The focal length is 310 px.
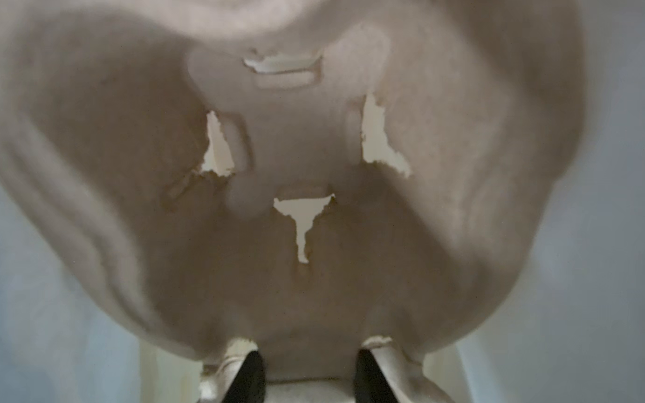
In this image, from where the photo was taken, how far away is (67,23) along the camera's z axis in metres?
0.049

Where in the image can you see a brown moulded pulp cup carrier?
(287, 135)

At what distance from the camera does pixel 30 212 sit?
0.068 metres

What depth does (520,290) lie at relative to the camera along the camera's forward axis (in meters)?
0.192

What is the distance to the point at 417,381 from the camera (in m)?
0.088

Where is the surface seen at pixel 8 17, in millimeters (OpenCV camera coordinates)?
(-50, -28, 47)

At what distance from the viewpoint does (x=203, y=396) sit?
0.084 m

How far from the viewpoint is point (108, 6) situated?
48 millimetres

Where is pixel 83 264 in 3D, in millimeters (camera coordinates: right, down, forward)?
(-61, 15, 77)

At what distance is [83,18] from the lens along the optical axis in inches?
1.92

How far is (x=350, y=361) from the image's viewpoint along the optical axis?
0.090m

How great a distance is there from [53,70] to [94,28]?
11 millimetres
